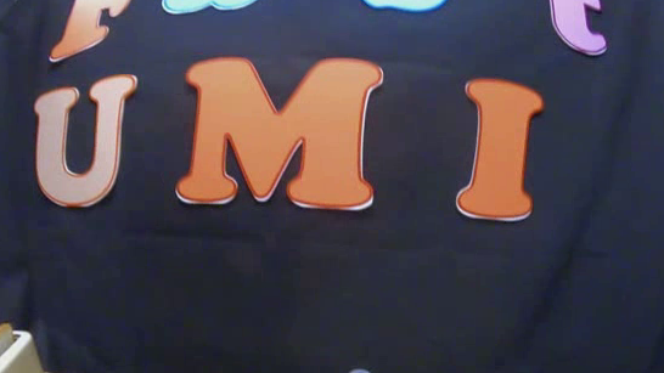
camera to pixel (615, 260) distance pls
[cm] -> That's 66.7 cm.
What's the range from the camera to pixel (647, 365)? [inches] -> About 25.9 in from the camera.
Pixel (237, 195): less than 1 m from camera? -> Yes
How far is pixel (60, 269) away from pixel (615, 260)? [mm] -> 1201 mm or so.
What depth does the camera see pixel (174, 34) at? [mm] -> It's 708 mm away.
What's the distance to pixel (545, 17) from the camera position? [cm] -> 67.7 cm from the camera.
